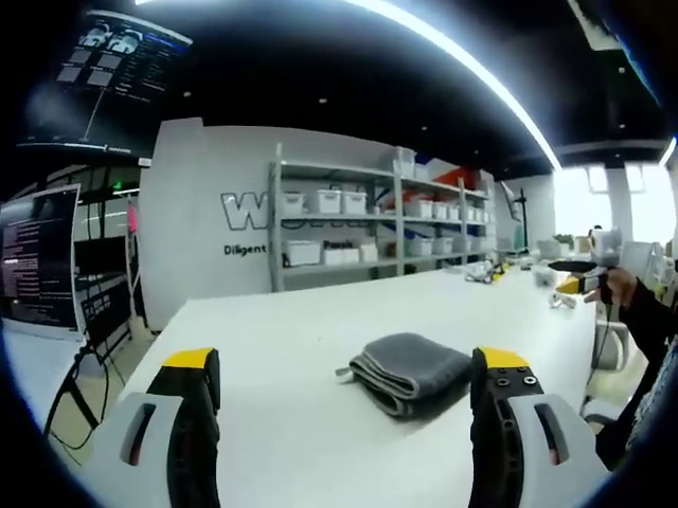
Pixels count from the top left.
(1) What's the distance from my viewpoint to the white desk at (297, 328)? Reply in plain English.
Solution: The range from the camera to the white desk at (297, 328) is 0.64 m.
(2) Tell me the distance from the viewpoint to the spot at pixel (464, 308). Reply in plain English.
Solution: From where the picture was taken, the spot at pixel (464, 308) is about 0.72 m away.
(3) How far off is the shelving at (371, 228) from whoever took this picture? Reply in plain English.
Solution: The shelving at (371, 228) has a depth from the camera of 3.37 m.
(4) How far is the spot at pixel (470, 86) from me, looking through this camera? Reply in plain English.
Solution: As far as I can tell, the spot at pixel (470, 86) is 1.85 m from the camera.
